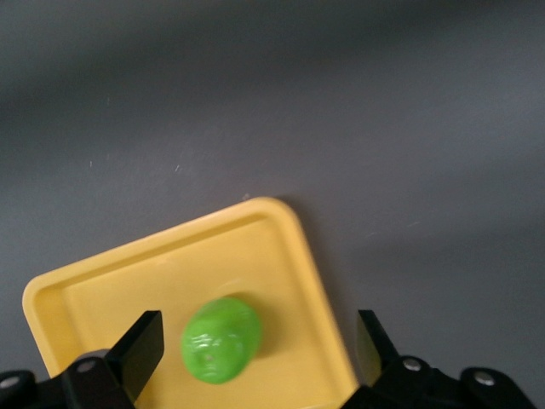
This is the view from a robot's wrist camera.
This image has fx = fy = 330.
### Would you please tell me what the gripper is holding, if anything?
Nothing, it appears empty.

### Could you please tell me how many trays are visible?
There is one tray visible.

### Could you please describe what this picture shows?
A shiny green rounded object sits in a yellow tray on a dark grey surface, with two black gripper fingers at the bottom of the view.

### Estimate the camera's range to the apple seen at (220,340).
Roughly 28.4 cm

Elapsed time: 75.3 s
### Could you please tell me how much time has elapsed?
75.3 s

